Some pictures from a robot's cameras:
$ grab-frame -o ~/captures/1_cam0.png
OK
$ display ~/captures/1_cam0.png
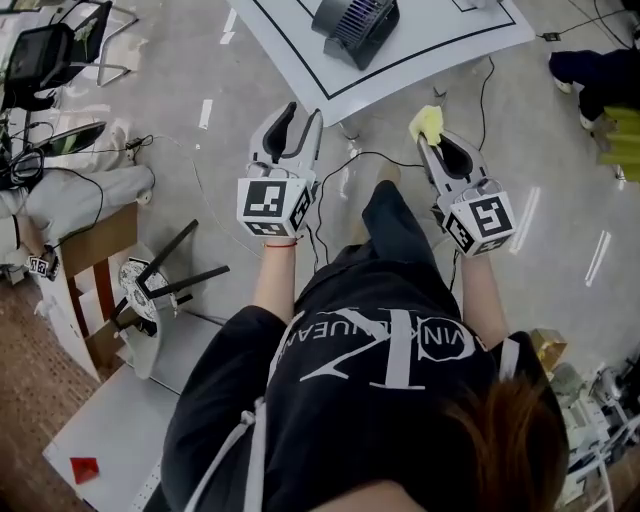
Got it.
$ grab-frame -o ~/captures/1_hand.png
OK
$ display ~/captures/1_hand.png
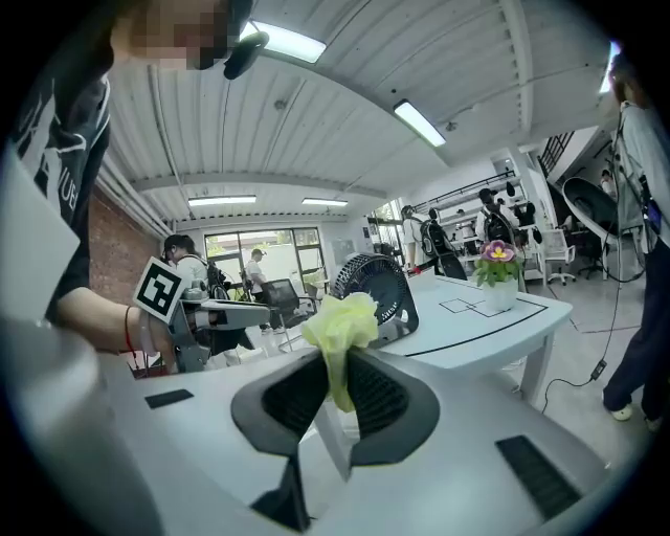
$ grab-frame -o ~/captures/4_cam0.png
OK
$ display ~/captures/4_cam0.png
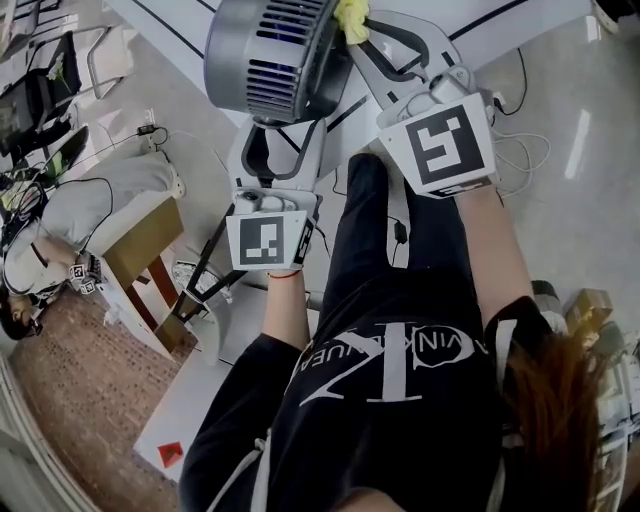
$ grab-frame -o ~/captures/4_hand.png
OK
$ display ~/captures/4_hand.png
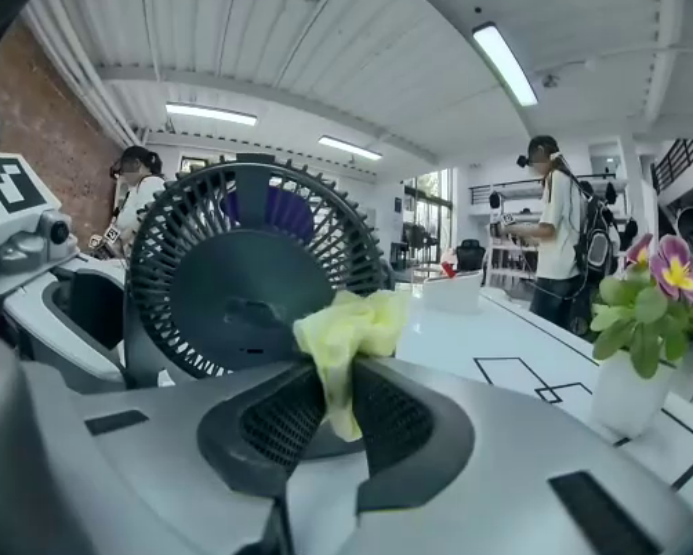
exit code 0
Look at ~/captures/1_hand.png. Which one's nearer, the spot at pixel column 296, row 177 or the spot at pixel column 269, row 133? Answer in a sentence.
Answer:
That's the spot at pixel column 269, row 133.
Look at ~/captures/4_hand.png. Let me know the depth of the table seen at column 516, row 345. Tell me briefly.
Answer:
Close to 0.27 meters.
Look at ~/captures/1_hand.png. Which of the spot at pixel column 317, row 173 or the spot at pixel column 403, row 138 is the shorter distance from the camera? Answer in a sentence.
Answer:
The spot at pixel column 403, row 138 is the nearer one.
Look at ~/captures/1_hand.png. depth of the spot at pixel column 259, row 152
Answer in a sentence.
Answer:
That's 1.85 meters.
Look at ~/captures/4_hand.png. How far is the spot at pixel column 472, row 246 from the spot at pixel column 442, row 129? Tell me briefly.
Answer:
Around 2.02 meters, point to point.
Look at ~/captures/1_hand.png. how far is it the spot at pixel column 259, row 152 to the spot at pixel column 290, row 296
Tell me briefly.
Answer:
approx 2.21 meters
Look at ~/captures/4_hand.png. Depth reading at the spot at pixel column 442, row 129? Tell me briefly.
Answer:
2.57 meters from the camera.
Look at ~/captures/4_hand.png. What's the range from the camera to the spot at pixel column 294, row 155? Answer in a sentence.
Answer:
The depth is 3.83 meters.
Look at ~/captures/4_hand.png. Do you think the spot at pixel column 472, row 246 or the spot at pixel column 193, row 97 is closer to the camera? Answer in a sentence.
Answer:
Pretty sure it's the spot at pixel column 193, row 97.
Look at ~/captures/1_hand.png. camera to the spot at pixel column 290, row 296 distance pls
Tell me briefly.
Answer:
2.23 meters or so.
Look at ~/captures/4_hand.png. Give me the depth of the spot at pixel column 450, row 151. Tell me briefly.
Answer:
Maybe 3.25 meters.
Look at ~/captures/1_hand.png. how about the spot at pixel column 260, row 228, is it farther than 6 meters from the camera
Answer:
no
